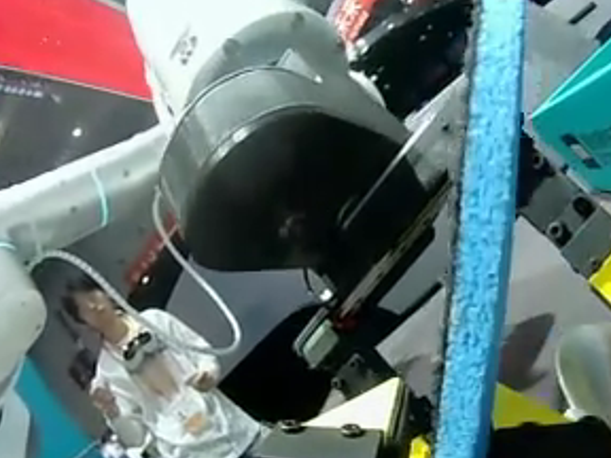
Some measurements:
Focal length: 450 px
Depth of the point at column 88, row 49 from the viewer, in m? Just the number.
5.15
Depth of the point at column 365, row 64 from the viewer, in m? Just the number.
2.57
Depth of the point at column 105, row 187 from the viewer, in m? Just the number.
0.59
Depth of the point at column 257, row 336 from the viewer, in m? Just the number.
2.85
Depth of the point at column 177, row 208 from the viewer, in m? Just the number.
0.14
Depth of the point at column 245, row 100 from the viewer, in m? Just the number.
0.13
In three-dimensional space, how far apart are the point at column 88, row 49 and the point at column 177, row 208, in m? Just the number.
6.25
